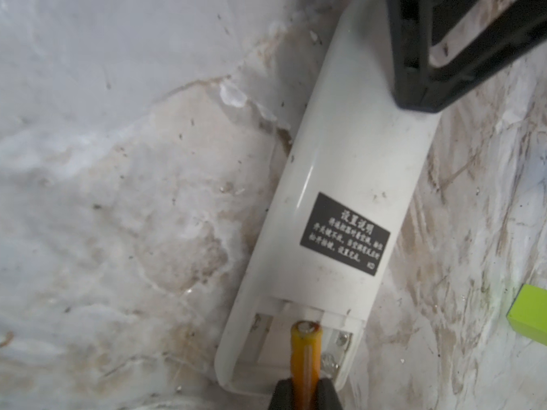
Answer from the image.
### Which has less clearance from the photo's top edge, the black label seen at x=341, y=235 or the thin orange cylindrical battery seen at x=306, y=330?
The black label

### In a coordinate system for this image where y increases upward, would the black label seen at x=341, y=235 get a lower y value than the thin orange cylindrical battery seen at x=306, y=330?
No

